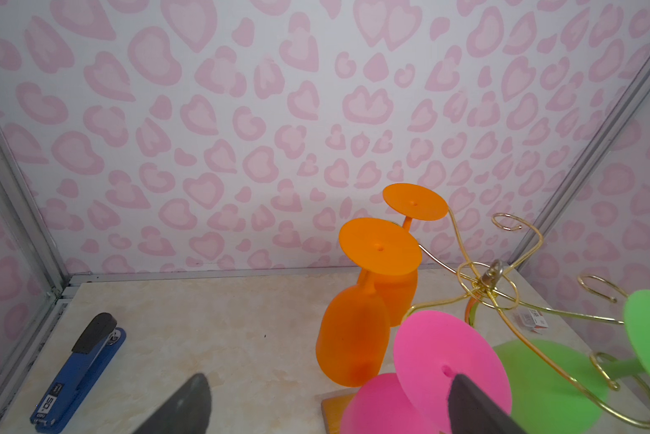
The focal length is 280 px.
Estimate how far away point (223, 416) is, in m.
0.431
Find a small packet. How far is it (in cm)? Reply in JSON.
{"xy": [533, 321], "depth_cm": 66.1}
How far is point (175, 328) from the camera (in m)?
0.525
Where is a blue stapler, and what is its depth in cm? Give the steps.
Position in the image: (98, 343)
Edges: (63, 365), (92, 386)
Apparent size = sqrt((92 - 63)^2 + (386 - 365)^2) = 36 px
Actual size ≈ 5.1 cm
Distance from the camera = focal length * actual size / apparent size = 280 * 5.1 / 36 = 39.7 cm
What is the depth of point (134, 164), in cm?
49.9
